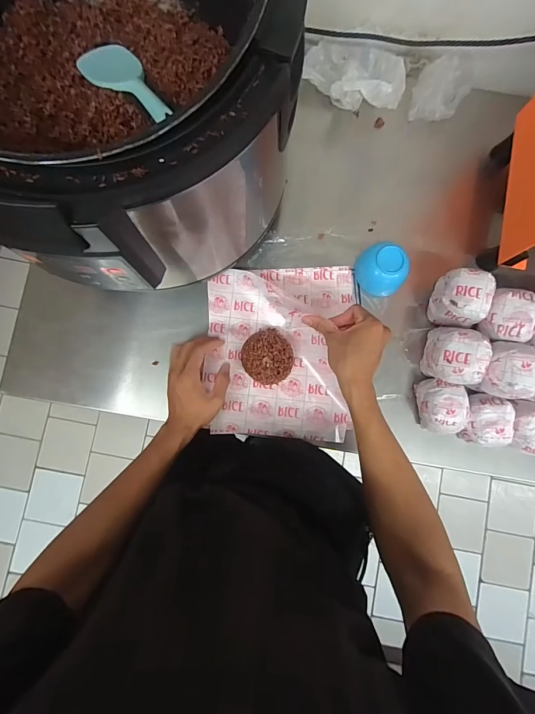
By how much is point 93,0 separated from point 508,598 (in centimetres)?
177.0

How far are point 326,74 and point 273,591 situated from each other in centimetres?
79.6

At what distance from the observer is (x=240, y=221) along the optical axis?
1.646 ft

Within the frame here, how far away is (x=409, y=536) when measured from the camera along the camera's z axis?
0.362m

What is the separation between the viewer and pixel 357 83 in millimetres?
551

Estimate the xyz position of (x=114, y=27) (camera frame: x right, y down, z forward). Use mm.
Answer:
(-199, -429, 440)

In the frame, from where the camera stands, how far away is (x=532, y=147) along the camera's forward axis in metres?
0.497

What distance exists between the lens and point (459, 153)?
63.9 cm

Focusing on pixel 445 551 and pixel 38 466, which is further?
pixel 38 466

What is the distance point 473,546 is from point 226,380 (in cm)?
124.7

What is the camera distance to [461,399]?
52.4 centimetres

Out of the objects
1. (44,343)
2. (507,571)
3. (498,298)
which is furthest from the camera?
(507,571)

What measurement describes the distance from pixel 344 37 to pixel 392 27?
3.06 inches

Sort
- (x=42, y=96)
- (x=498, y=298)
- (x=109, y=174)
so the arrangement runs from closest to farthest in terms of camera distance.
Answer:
(x=109, y=174) < (x=42, y=96) < (x=498, y=298)

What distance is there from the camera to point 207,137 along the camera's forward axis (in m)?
0.301

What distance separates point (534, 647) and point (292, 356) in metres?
1.307

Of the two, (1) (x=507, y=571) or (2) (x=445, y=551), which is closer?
(2) (x=445, y=551)

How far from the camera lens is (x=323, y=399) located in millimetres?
561

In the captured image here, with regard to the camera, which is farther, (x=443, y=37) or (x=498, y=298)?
(x=443, y=37)

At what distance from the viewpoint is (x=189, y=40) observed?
0.431 metres

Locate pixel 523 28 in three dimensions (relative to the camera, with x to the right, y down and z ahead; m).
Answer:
(0.386, -0.496, 0.510)

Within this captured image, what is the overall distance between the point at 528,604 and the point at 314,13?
168.4 centimetres

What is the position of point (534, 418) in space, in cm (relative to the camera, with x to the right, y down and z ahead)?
(40.4, 9.3, 51.0)
